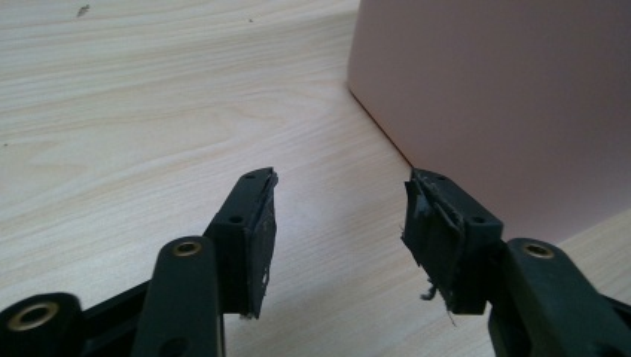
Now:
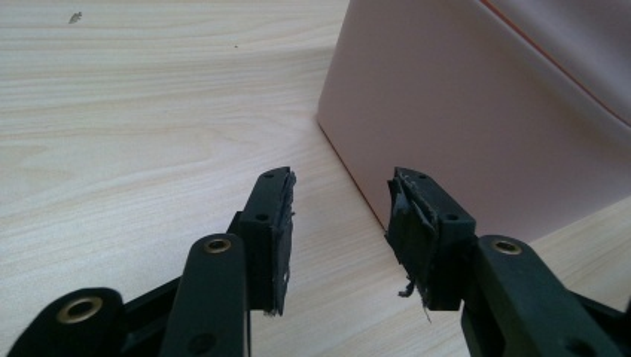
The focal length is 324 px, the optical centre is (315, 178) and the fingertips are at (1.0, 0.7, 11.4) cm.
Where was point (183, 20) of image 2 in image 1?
[193, 0]
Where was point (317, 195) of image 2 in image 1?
[357, 168]
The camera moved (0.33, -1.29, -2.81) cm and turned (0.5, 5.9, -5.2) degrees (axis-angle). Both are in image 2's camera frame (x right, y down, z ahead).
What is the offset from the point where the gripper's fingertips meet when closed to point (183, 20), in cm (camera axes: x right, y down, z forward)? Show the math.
In image 1: (193, 0)
Lens distortion: small
With the camera's turn undone = (193, 0) rotated by (-0.5, -5.9, 5.2) degrees = (172, -16)
Shift in y = -16 - 20 = -36 px
Pixels from centre = -16 - 178 = -194 px
Depth = (focal length · move down - pixels from centre · move ahead) / shift = (324 · (-1.29) - (-194) · (-2.81)) / (-36) = (-417.96 - 545.14) / (-36) = -963.1 / (-36) = 26.8 cm
Right of the camera ≈ -11.0 cm
Down from the camera ≈ -13.2 cm
Offset = (right, down, depth) - fingertips = (-11.0, -13.2, 26.8) - (1.0, 0.7, 11.4) = (-12.0, -13.9, 15.4) cm
Would closing now pinch that exact spot? no
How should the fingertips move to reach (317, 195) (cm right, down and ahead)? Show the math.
In image 1: (357, 168)
Lens distortion: small
With the camera's turn undone = (357, 168) rotated by (-0.5, -5.9, 5.2) degrees = (324, 173)
Shift in y = 173 - 195 = -22 px
Pixels from centre = 173 - 178 = -5 px
Depth = (focal length · move down - pixels from centre · move ahead) / shift = (324 · (-1.29) - (-5) · (-2.81)) / (-22) = (-417.96 - 14.05) / (-22) = -432.01 / (-22) = 19.6 cm
Right of the camera = (x - centre x) · depth / focal length = (317 - 315) · 19.6 / 324 = 0.1 cm
Down from the camera = (y - centre y) · depth / focal length = (195 - 178) · 19.6 / 324 = 1.0 cm
Offset = (right, down, depth) - fingertips = (0.1, 1.0, 19.6) - (1.0, 0.7, 11.4) = (-0.9, 0.3, 8.2) cm
Would closing now pinch that exact spot? no
